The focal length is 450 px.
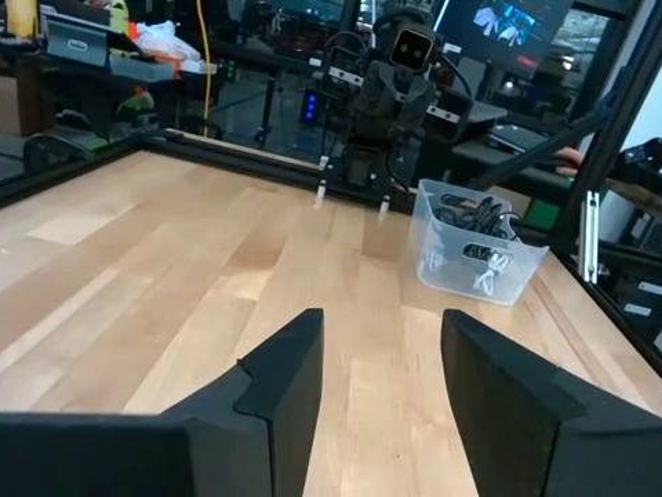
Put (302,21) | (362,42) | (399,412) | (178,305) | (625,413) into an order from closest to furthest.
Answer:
(625,413), (399,412), (178,305), (362,42), (302,21)

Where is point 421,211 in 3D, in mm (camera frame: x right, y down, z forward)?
(122, -49, 598)

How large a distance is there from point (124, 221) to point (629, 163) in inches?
34.36

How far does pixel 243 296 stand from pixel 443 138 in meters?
0.333

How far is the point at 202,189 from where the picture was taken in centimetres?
65.9

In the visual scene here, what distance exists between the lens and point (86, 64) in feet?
6.041

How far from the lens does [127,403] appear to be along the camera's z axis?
0.951 ft

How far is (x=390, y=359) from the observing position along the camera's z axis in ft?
1.292

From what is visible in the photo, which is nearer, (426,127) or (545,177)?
(426,127)

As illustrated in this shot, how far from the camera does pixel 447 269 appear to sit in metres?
0.524

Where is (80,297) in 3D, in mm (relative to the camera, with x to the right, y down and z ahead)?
(-209, 41, 376)

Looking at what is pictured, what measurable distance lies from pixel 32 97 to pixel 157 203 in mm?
2694

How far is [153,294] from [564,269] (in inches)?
23.64

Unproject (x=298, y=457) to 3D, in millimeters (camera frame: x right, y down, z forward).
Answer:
(-6, 36, 76)

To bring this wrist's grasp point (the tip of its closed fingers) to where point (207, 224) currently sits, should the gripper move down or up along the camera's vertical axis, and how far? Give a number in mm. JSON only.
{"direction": "up", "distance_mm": 50}

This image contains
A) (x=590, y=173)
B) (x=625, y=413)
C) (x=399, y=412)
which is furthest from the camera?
(x=590, y=173)

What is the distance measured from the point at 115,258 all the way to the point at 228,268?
0.109 metres

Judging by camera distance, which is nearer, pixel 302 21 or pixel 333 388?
pixel 333 388

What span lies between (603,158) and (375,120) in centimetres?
37.8

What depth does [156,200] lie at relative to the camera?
0.588m

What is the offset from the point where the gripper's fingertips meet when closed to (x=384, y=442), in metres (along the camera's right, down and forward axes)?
(0.024, 0.115, 0.200)

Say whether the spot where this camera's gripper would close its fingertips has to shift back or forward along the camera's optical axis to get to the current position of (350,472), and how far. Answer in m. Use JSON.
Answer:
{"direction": "forward", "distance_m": 0.172}

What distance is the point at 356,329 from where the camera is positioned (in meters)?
0.425

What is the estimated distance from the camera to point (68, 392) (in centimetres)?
28.8

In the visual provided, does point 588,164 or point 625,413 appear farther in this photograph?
point 588,164

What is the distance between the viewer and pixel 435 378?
0.384 m

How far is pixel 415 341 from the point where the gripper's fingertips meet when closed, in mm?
333
